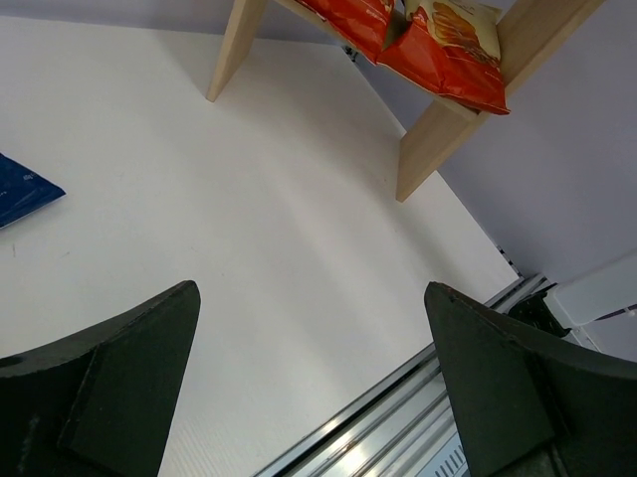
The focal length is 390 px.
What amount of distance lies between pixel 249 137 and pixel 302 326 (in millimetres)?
331

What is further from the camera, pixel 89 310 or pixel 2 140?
pixel 2 140

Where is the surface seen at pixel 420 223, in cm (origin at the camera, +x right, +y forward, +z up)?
(19.1, 73.8, 3.6)

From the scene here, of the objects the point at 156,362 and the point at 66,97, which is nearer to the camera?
the point at 156,362

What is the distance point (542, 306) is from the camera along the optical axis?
51.2 cm

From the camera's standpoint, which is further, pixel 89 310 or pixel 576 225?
pixel 576 225

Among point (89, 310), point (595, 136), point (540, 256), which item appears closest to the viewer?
point (89, 310)

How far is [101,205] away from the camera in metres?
0.46

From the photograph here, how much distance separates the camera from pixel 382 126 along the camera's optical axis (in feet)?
2.83

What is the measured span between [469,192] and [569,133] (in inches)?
9.32

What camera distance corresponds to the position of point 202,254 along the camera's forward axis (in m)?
0.49

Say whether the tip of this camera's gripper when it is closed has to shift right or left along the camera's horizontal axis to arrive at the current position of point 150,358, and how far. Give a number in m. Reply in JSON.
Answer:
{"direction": "left", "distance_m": 0.044}

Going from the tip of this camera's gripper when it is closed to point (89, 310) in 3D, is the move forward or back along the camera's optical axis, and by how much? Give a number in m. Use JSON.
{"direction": "forward", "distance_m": 0.248}

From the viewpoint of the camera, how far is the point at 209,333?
0.44 m

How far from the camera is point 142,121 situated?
1.837 feet

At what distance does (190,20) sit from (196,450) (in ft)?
2.34

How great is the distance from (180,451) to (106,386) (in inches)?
13.54

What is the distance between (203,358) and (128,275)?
126 mm

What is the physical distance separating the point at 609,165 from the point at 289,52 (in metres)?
0.68

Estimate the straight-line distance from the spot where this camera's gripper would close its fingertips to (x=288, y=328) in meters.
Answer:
0.36

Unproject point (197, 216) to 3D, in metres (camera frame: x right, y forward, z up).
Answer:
(-0.163, 0.517, 0.035)

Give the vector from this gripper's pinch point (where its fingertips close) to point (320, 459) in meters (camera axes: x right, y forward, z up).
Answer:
(0.003, 0.276, -0.221)

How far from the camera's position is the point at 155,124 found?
1.861 feet

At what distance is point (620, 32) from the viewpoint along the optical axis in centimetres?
63.4

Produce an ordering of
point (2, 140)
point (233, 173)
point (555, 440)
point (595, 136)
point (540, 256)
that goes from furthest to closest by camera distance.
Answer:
point (540, 256)
point (595, 136)
point (233, 173)
point (2, 140)
point (555, 440)

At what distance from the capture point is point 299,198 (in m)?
0.62

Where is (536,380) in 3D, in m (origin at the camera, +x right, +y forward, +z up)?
(0.043, 0.076, -0.027)
